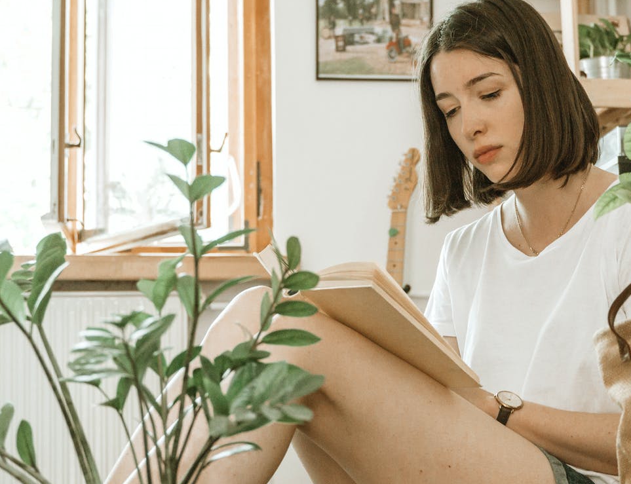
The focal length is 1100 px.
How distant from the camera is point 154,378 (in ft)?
9.85

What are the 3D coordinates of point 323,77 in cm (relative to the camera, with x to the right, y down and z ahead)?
(2, -47, 316)

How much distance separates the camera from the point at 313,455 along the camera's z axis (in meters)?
1.18

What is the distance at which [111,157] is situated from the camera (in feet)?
9.59

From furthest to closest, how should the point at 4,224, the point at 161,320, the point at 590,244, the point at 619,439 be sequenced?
the point at 4,224 > the point at 590,244 > the point at 619,439 > the point at 161,320

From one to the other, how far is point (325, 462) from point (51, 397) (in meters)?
2.05

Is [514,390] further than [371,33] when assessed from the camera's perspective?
No

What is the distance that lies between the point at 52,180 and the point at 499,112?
5.78ft

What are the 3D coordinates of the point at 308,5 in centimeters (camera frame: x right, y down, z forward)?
(-2, -68, 319)

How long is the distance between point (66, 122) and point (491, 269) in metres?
1.82

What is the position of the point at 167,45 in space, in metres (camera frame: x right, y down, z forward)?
(-0.39, -0.52, 2.98)

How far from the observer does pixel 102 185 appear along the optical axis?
9.58 feet

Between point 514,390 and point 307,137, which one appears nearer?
point 514,390

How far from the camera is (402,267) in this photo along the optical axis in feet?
9.98

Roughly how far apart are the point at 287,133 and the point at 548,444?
81.2 inches

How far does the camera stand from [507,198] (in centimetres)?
158

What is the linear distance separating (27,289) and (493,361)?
1.95 feet

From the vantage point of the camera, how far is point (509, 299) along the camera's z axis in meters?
1.36

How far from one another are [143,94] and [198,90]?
0.37 m

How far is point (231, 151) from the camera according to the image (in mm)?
3325

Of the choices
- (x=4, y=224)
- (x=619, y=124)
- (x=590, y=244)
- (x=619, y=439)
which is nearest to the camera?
(x=619, y=439)

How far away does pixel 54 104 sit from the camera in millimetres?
2896

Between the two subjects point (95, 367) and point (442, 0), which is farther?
point (442, 0)
